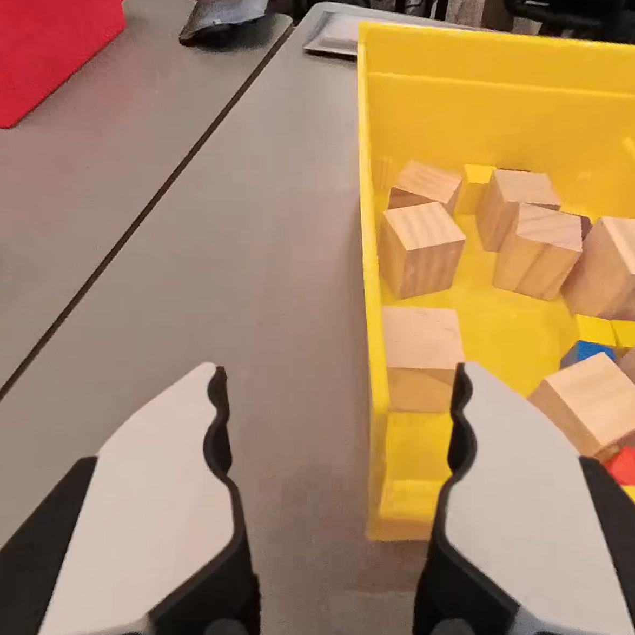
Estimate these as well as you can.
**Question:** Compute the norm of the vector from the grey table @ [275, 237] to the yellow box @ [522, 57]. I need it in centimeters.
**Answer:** 19.2

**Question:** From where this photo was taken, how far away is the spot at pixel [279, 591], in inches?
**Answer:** 6.6

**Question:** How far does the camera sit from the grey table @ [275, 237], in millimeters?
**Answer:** 328

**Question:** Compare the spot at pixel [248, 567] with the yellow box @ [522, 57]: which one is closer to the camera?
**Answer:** spot at pixel [248, 567]

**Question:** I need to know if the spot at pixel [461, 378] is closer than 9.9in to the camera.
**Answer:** yes

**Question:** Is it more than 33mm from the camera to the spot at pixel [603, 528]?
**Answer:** yes

